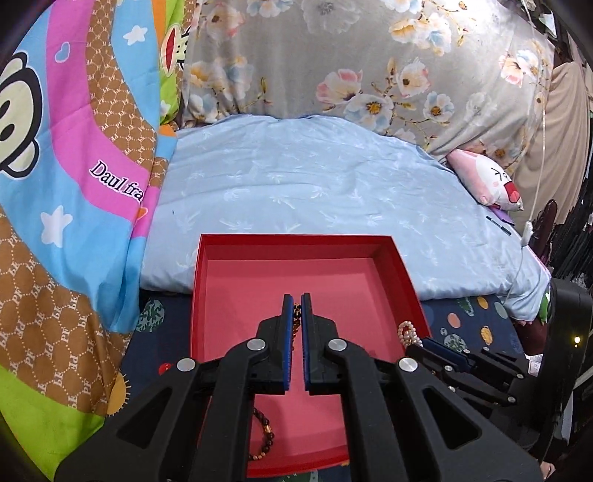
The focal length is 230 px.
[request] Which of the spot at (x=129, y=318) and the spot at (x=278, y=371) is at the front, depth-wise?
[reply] The spot at (x=278, y=371).
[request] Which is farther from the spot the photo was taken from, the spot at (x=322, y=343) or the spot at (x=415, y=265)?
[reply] The spot at (x=415, y=265).
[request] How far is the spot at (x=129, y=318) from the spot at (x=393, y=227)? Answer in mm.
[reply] ~462 millimeters.
